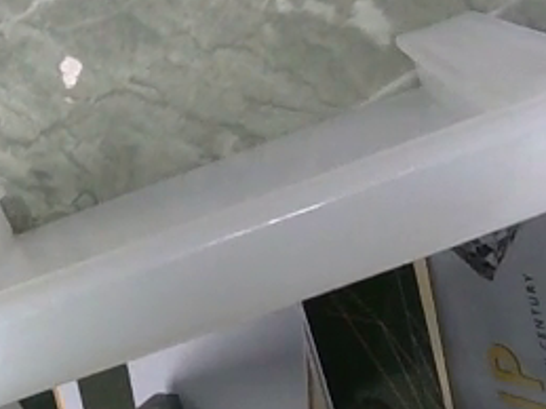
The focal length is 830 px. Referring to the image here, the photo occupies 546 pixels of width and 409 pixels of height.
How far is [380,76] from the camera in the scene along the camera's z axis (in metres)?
0.154

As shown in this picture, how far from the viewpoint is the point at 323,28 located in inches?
5.97

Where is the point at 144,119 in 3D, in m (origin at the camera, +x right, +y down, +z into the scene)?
(-0.023, -0.015, 0.156)

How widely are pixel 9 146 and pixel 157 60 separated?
3.2 cm

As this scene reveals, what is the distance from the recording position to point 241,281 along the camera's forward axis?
0.267 feet

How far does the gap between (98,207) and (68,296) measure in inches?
3.07

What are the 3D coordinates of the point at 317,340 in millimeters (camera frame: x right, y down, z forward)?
(8, 24, 147)

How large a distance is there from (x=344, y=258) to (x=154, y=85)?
83 millimetres

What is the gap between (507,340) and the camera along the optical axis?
0.440ft

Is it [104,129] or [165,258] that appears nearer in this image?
[165,258]

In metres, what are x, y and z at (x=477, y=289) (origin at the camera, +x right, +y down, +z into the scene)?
(0.034, 0.014, 0.136)

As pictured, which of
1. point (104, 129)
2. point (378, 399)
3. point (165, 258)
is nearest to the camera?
point (165, 258)

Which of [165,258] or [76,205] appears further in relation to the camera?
[76,205]

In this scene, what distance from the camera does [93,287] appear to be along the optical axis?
82mm

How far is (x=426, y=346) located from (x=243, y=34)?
0.065m

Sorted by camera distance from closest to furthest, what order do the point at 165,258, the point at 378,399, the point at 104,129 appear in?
the point at 165,258 < the point at 378,399 < the point at 104,129

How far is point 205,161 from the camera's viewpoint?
0.519 ft

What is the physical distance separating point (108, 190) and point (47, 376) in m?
0.077

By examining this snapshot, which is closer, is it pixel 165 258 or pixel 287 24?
pixel 165 258

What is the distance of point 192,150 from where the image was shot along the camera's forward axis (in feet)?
0.517

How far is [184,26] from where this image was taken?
0.151 m

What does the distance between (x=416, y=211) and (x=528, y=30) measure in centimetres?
7.5

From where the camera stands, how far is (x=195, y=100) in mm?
155
